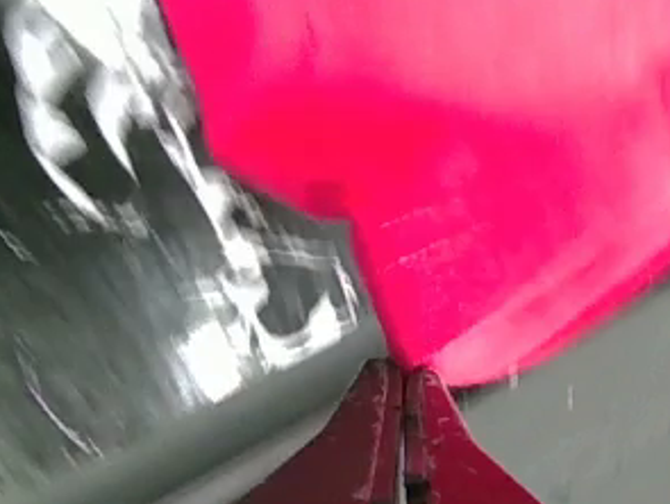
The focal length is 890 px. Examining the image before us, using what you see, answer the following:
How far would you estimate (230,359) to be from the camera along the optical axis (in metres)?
0.186

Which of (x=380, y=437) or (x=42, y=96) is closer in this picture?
(x=380, y=437)

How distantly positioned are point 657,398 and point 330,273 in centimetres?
14.2

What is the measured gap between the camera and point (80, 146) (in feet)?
0.492

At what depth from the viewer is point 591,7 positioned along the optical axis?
180 millimetres

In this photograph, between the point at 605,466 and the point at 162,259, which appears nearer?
the point at 162,259

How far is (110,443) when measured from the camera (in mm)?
181

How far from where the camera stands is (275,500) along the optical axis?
8.8cm

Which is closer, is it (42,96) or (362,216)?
(42,96)

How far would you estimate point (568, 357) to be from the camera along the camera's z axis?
24.3cm

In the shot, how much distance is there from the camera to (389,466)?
9.9 cm

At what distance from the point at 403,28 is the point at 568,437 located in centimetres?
14.8

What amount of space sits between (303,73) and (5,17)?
0.161 feet

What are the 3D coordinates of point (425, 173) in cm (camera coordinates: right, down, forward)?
(1.8, -1.5, 17.2)

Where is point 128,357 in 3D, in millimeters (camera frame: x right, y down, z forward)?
(-39, 20, 174)

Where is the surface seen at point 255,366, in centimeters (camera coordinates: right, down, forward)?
(-1.7, 2.4, 19.0)

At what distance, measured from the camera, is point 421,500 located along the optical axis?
3.51 inches

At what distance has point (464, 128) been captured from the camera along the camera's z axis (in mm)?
176

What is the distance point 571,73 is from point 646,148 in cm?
2.8

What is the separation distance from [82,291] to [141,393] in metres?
0.028

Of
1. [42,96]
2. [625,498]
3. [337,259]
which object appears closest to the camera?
[42,96]

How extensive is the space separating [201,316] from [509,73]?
0.079 m

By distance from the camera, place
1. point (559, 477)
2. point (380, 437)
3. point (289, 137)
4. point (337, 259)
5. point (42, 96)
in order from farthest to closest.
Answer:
point (559, 477)
point (337, 259)
point (289, 137)
point (42, 96)
point (380, 437)
